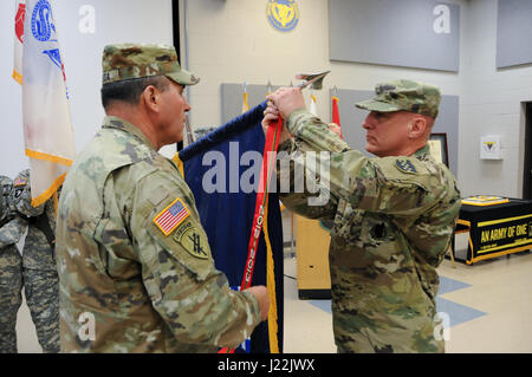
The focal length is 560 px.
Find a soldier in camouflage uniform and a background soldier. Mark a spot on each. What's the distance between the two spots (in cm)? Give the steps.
Soldier in camouflage uniform: pixel (142, 227), depth ≈ 135.0 cm
Background soldier: pixel (378, 215), depth ≈ 176.1 cm
Difference across the image ≈ 64.9 cm
Depth difference = 176.1 − 135.0 = 41.1 cm
Distance = √(difference across the image² + depth difference²) = √(64.9² + 41.1²) = 76.8 cm
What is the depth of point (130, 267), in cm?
140.2
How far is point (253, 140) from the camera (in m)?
1.90
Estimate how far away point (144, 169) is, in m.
1.39
